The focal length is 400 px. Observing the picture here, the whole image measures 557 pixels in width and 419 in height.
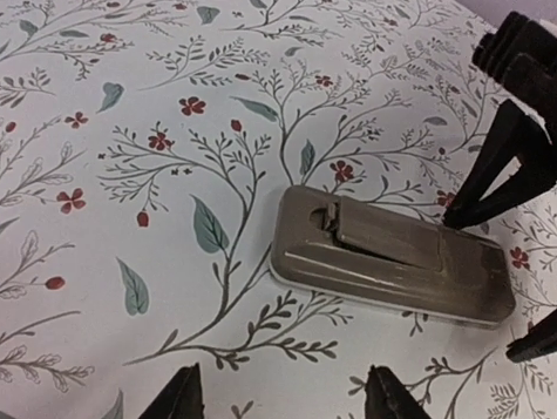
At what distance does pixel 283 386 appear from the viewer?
148 mm

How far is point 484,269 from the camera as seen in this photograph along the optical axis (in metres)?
0.184

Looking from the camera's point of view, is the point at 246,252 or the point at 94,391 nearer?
the point at 94,391

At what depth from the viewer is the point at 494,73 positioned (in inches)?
4.29

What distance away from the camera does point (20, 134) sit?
0.181m

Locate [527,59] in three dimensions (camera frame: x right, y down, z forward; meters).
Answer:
(0.075, -0.044, 0.098)

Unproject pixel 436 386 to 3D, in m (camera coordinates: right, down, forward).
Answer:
(0.072, 0.082, 0.162)

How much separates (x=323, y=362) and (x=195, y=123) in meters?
0.143

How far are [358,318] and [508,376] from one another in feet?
0.301

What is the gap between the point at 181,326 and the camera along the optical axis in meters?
0.151

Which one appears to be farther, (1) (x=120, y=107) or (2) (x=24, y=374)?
(1) (x=120, y=107)

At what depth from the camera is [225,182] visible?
20.0 cm

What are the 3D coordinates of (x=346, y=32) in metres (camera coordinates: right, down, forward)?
(0.063, -0.164, 0.342)

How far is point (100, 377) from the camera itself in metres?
0.130

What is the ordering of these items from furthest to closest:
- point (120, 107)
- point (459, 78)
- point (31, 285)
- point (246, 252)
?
point (459, 78)
point (120, 107)
point (246, 252)
point (31, 285)

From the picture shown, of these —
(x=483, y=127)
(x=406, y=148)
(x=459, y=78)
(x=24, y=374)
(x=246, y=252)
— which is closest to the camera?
(x=24, y=374)

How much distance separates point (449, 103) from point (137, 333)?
0.299 m

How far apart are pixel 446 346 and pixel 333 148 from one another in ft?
0.428

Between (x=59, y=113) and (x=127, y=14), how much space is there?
122 mm

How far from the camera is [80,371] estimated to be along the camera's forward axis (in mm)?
129

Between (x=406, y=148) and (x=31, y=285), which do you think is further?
(x=406, y=148)

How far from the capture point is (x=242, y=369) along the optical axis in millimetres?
148

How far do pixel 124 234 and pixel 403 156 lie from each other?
0.178 metres
